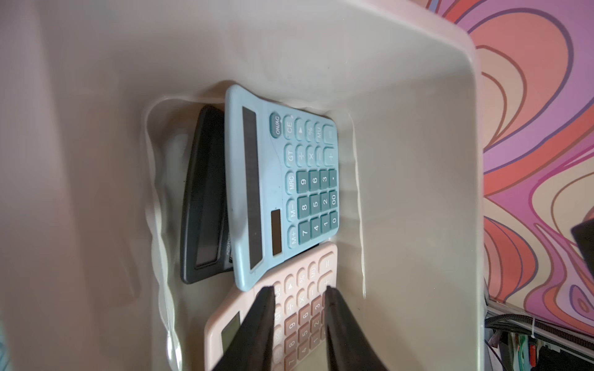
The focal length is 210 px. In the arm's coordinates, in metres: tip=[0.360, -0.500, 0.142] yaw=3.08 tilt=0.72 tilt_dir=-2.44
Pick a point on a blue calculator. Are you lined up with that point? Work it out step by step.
Blue calculator: pixel (281, 144)
Where the gripper would land if it went straight down: (251, 258)
Offset right in the image: about 0.031 m
Offset up in the image: about 0.081 m
Image right, in the arm's axes = (cos(yaw), sin(yaw)) = (cos(3.08), sin(3.08)) = (-0.998, 0.062)
Image up, in the arm's axes = (-sin(yaw), cos(yaw)) = (-0.062, -0.998)
Move = offset right * image right + offset up * image up = 0.031 * (-0.998, 0.062) + 0.081 * (-0.062, -0.998) = (-0.036, -0.079) m
Target = tip + move = (0.360, -0.500) + (-0.036, -0.079) = (0.324, -0.579) m
Length of the move = sqrt((-0.036)^2 + (-0.079)^2) = 0.087 m
Lined up (within 0.02 m)? 0.087 >= 0.02, so no
